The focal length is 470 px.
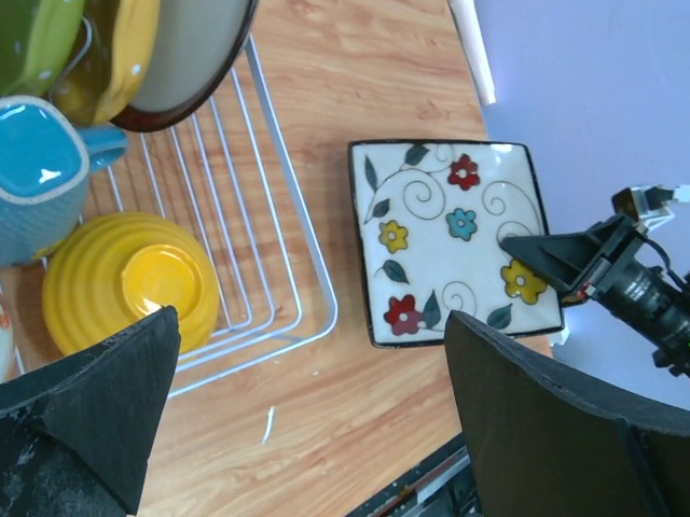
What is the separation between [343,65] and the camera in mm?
591

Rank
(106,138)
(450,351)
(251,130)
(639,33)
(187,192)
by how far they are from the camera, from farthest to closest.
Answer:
(639,33), (251,130), (187,192), (106,138), (450,351)

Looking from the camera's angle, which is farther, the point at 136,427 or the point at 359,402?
the point at 359,402

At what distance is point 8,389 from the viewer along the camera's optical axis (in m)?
0.08

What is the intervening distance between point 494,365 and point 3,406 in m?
0.10

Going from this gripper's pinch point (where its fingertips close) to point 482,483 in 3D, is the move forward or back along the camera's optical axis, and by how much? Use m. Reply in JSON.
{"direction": "back", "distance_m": 0.030}

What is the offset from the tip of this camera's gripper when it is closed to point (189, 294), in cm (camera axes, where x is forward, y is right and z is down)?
(16.2, -9.5, 0.6)

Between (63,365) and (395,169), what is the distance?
1.410 ft

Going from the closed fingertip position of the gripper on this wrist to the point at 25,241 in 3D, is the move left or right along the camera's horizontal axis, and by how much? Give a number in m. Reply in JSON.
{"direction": "left", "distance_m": 0.160}

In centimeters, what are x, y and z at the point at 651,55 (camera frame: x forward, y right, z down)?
(70.2, 44.4, -29.5)

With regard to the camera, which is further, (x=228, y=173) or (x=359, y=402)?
(x=359, y=402)

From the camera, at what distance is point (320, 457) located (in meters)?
0.44

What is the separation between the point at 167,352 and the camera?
132 millimetres

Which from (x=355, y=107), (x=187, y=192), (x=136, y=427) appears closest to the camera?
(x=136, y=427)

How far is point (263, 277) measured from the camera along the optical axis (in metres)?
0.44

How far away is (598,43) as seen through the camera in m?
0.75

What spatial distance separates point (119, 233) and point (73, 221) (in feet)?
0.15

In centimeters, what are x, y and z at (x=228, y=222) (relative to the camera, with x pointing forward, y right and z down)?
(42.7, -10.9, -3.3)

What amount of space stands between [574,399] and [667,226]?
77.7 centimetres

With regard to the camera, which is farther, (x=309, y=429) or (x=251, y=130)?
(x=251, y=130)

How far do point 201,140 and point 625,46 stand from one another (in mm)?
663

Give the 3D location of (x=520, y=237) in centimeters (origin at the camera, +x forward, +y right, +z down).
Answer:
(49.9, 18.2, -2.2)

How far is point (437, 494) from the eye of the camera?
21.06 inches

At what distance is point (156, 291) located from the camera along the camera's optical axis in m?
0.29

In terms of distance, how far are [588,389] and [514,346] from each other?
25 millimetres

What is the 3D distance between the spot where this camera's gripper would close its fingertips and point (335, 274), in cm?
35.4

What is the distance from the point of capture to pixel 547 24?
792 millimetres
